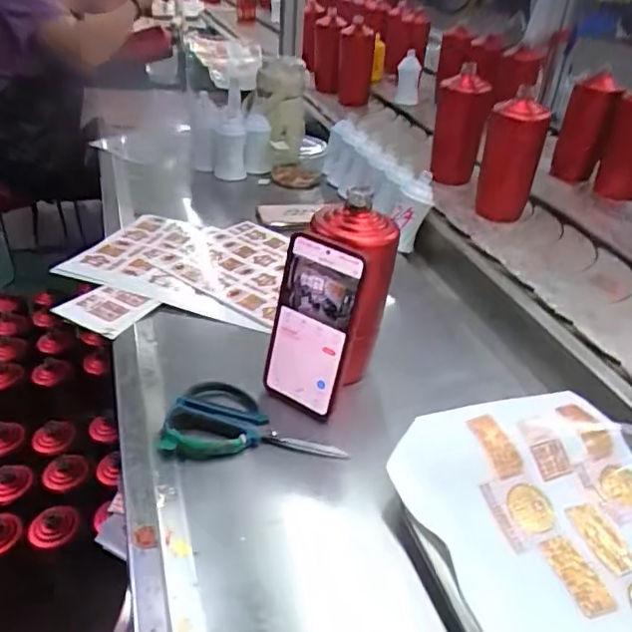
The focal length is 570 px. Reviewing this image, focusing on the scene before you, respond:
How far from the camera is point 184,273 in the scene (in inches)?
29.14

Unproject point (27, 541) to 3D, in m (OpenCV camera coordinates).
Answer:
(-0.457, 0.357, 0.909)

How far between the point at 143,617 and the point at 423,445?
0.251m

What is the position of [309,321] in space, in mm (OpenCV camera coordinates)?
(-6, 5, 537)

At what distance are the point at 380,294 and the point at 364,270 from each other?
0.068 meters

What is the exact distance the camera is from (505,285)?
30.31 inches

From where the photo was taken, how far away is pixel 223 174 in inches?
43.79

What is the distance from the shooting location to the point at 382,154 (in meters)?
0.997

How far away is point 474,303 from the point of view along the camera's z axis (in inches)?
30.48

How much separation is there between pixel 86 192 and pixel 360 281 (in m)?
1.040

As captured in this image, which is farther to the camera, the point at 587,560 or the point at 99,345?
the point at 99,345

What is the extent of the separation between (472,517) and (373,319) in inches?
7.95

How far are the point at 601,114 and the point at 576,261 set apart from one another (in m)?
0.394

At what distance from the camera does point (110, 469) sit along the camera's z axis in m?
0.986

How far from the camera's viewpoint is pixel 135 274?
718 millimetres

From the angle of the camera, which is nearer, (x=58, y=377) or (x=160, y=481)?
(x=160, y=481)

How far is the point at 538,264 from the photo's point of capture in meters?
0.828

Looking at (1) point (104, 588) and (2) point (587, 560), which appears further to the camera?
(1) point (104, 588)

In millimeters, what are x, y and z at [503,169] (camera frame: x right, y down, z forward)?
(298, -232, 911)

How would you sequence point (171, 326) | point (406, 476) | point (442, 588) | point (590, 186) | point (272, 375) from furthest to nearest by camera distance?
1. point (590, 186)
2. point (171, 326)
3. point (272, 375)
4. point (406, 476)
5. point (442, 588)

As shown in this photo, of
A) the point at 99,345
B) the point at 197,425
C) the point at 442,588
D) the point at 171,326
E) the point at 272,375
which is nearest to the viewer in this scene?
the point at 442,588

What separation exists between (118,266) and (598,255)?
68.3 cm

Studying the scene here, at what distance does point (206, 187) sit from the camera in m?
1.084
